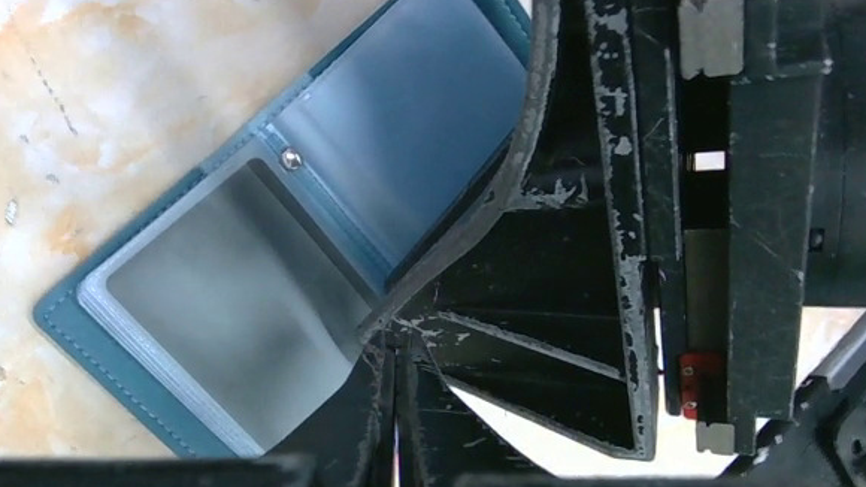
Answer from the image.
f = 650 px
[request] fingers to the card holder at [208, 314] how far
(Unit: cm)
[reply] 5.7
